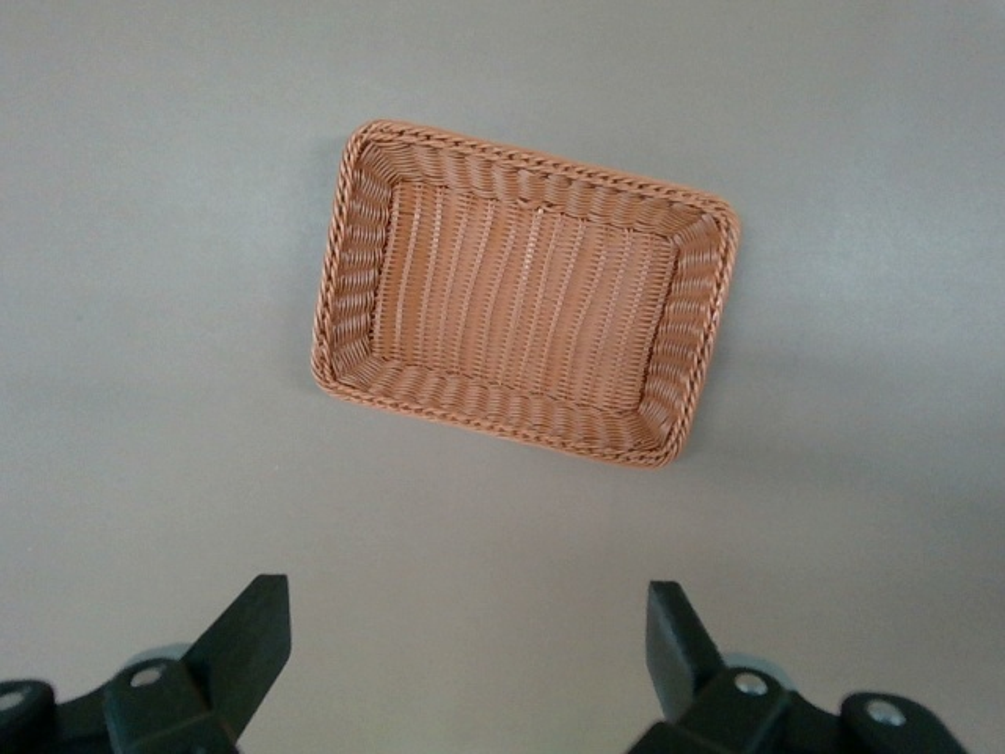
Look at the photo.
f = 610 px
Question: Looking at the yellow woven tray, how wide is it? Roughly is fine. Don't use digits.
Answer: Twenty-four centimetres.

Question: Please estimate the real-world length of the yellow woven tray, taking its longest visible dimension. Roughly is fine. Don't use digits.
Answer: Thirty-four centimetres.

